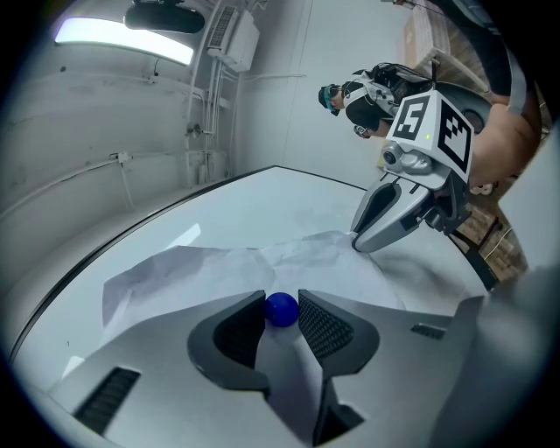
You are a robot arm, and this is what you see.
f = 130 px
(1) Compare the depth of the blue magnet at (280, 310) and point (175, 154); which is closer to the camera?
Solution: The blue magnet at (280, 310)
(2) For this image, is the camera closer to point (316, 232) or not, when compared with point (219, 113)? (Y/N)
Solution: Y
(3) Estimate the distance between the camera and point (305, 168).
Solution: 1989 millimetres
